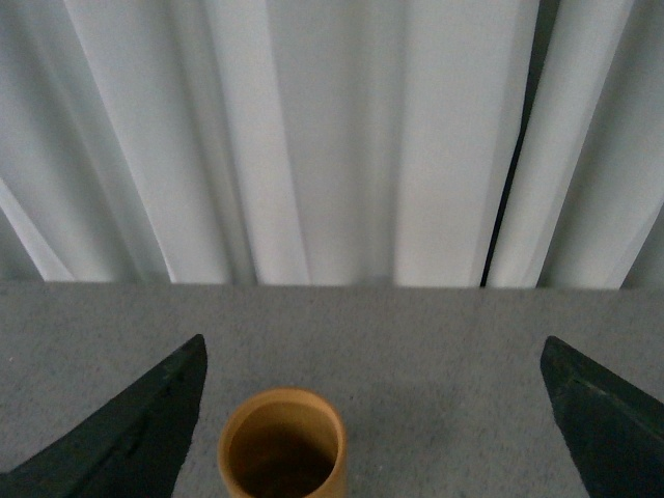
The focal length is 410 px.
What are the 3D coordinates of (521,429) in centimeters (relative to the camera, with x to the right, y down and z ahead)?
(18.4, 17.1, 40.0)

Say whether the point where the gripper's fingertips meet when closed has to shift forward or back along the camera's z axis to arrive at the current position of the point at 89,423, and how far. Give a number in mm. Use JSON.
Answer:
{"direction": "back", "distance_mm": 31}

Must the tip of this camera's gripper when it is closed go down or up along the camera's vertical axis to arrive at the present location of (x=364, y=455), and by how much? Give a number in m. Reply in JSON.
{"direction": "down", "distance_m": 0.166}

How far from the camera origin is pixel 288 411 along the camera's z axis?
29.3cm

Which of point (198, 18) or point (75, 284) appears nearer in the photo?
point (198, 18)

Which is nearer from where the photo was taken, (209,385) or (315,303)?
(209,385)

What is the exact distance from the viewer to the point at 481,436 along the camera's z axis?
1.297 feet

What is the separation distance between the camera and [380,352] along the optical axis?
0.484m

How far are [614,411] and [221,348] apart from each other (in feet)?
1.532

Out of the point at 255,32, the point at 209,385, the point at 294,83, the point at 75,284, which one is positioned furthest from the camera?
the point at 75,284

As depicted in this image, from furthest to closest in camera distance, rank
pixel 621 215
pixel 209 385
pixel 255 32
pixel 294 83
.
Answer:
pixel 621 215
pixel 209 385
pixel 294 83
pixel 255 32

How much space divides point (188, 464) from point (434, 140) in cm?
40.2

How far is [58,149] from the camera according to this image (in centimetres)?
49.7

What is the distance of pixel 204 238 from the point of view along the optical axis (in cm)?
55.0

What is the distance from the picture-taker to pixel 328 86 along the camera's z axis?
0.419m

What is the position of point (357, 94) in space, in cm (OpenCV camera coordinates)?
(2.6, -16.8, 43.5)

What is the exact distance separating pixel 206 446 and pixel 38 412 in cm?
19.6

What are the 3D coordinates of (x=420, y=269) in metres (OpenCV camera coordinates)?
(0.117, 0.020, 0.553)

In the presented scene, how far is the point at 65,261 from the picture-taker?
58.4cm

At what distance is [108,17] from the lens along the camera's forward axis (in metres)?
0.376

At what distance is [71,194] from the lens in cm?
52.7

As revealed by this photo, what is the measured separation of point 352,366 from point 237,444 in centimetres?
21.4

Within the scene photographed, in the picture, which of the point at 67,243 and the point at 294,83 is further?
the point at 67,243

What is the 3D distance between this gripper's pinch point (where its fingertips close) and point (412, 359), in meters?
0.394

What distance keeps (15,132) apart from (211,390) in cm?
36.7

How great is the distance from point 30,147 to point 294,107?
31.9 cm

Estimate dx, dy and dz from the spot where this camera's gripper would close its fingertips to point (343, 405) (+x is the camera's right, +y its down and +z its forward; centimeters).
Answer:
(0.4, 13.4, 32.8)
